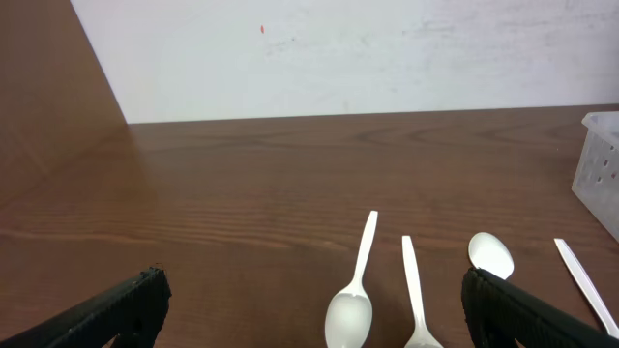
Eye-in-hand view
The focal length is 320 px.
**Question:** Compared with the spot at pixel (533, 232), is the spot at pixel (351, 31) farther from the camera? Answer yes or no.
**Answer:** yes

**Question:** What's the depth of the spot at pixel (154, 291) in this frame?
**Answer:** 9.0 cm.

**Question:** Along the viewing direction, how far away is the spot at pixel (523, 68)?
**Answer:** Close to 51.7 cm.

